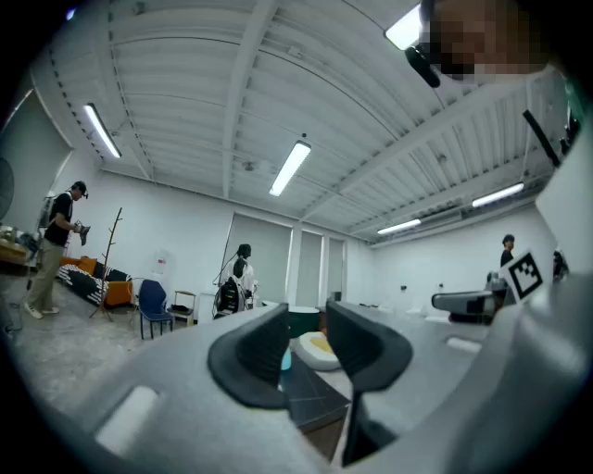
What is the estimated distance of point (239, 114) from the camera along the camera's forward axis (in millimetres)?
1562

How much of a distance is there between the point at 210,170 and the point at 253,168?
1051mm

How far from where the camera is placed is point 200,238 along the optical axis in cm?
298.2

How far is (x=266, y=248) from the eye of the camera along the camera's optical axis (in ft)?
12.987

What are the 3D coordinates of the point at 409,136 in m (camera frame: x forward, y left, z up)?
(1.515, -1.589, 1.443)

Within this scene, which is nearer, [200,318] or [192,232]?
[200,318]

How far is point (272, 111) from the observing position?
5.104 ft

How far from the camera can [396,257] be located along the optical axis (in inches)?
171.62

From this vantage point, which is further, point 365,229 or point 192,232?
point 365,229

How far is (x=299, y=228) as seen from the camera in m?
4.563

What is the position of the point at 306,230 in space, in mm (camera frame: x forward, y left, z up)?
(4613, -149, 118)

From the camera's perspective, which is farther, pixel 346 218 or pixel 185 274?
pixel 346 218

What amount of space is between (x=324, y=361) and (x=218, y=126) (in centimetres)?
406.6

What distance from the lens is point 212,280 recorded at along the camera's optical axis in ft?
9.612

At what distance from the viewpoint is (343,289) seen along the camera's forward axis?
4449mm

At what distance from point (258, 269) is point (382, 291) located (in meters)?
4.270

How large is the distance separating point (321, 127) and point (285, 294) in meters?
4.086
